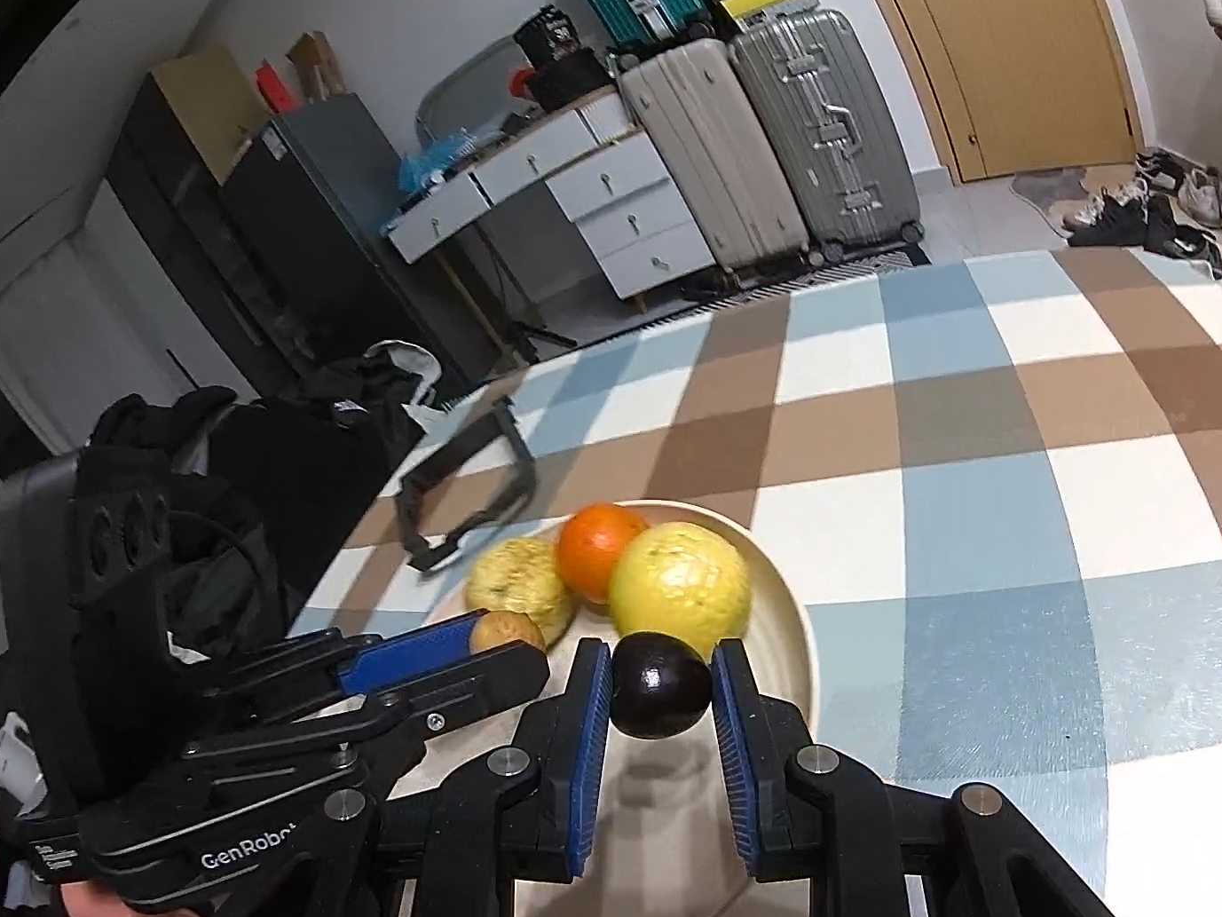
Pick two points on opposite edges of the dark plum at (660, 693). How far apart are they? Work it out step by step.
True span ≈ 2.4 cm
Edge pixels: (660, 739), (662, 634)
Span in pixels = √((662 - 660)² + (739 - 634)²) = 105 px
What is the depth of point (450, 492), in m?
0.409
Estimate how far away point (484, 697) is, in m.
0.144
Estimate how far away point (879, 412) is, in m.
0.246
